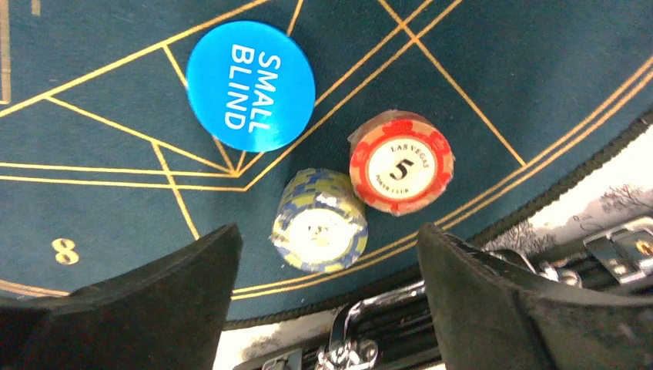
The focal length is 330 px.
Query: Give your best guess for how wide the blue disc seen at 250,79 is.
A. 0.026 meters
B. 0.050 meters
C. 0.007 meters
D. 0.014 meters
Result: B
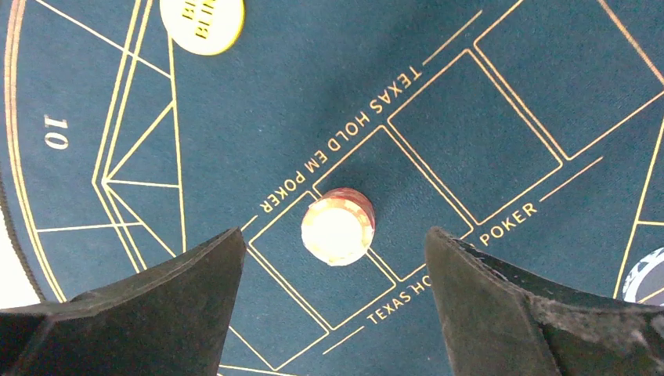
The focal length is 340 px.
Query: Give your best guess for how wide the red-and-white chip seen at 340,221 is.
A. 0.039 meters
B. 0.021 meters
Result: A
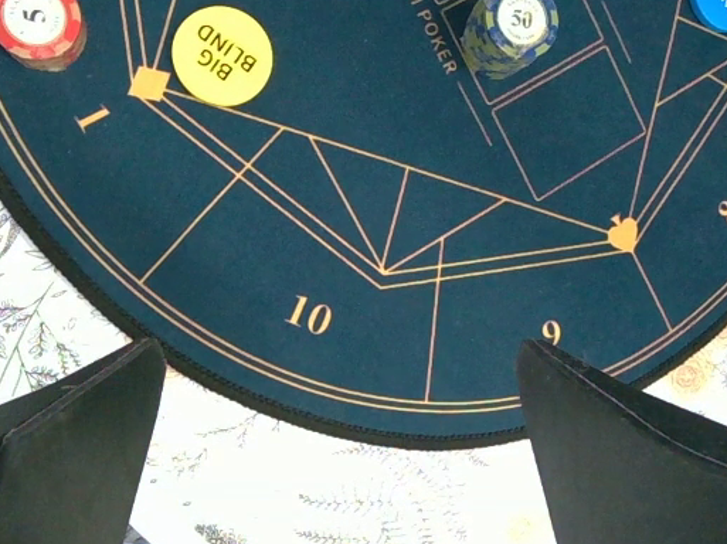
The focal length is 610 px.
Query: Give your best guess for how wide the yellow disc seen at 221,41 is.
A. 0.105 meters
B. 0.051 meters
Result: B
